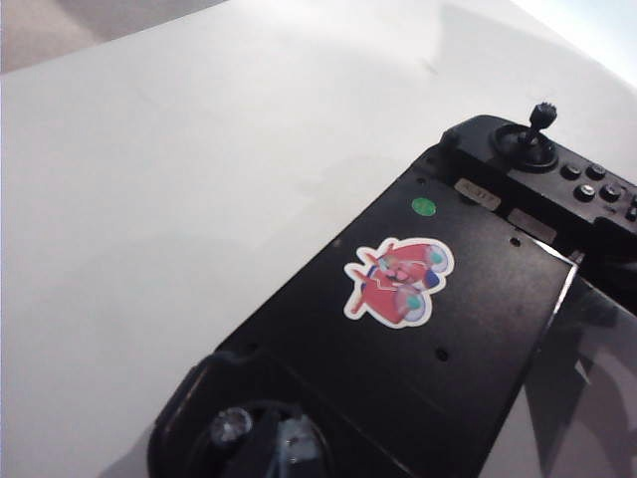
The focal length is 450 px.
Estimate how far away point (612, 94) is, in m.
0.349
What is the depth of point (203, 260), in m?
0.181
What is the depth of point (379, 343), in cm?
14.8
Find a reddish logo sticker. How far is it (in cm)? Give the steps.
Position in the image: (399, 274)
Endpoints: (354, 283), (445, 283)
Size in pixels = 445 - 354 = 91 px
True size ≈ 3.5 cm
Depth = focal length * true size / size in pixels = 450 * 3.5 / 91 = 17.3 cm
